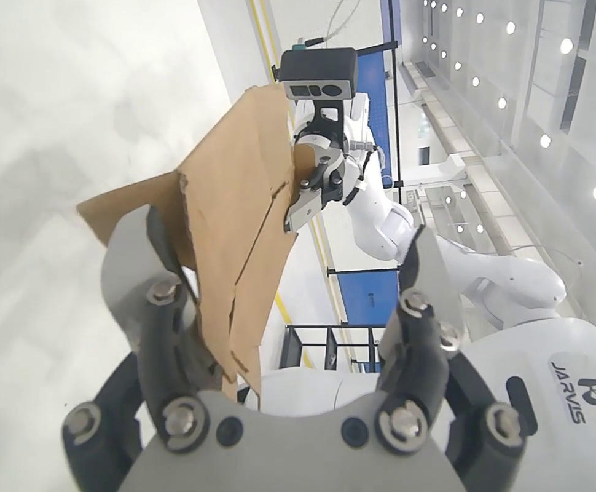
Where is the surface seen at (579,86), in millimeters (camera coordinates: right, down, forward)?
(3853, -2156, 3607)

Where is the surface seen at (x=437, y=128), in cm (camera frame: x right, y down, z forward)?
(298.1, -249.8, 603.5)

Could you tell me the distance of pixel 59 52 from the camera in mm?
258

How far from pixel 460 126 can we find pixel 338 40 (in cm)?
469.5

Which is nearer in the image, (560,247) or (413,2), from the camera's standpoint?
(560,247)

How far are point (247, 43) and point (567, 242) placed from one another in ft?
16.632

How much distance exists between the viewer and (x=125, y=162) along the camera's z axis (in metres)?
0.340

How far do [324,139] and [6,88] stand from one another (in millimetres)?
290

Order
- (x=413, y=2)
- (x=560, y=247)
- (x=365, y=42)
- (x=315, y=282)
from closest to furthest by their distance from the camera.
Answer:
1. (x=365, y=42)
2. (x=315, y=282)
3. (x=560, y=247)
4. (x=413, y=2)

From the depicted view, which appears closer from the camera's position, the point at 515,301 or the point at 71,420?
the point at 71,420

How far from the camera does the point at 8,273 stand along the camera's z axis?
8.71 inches

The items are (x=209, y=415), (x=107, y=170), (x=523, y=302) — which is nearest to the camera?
(x=209, y=415)

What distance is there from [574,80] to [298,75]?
5.544 metres

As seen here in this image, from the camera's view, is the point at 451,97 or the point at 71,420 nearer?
the point at 71,420

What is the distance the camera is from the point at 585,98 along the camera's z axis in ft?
11.629

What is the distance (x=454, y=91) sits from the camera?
6137 millimetres

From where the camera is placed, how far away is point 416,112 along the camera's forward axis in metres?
6.032

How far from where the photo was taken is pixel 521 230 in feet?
16.104

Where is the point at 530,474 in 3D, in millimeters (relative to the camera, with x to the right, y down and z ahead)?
(255, 251, 313)

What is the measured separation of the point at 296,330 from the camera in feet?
9.301

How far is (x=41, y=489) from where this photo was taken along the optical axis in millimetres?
232

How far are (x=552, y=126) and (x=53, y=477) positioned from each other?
19.586ft

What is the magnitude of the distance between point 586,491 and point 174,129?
26.12 inches
